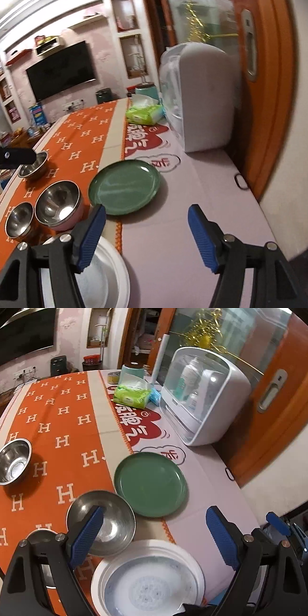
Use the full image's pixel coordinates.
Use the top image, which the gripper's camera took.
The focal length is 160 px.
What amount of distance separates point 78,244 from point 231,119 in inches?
16.08

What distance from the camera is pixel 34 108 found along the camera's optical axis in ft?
6.53

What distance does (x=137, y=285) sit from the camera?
0.616ft

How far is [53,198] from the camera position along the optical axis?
0.31 metres

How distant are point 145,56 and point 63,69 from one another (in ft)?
3.86

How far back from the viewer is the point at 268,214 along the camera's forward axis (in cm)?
24.6

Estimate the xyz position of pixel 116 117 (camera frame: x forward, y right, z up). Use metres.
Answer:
(0.766, -0.189, 0.186)

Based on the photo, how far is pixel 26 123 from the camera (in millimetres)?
2056

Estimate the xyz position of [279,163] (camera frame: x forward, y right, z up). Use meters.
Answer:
(0.218, 0.226, -0.012)

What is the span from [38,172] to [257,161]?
2.086ft

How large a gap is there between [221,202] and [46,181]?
0.52 m

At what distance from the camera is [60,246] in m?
0.06

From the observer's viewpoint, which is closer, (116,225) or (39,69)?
(116,225)

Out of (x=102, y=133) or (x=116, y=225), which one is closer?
(x=116, y=225)

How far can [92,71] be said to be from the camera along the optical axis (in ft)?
6.20

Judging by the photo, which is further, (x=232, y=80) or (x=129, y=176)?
(x=129, y=176)

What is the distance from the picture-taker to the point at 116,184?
38.1 centimetres
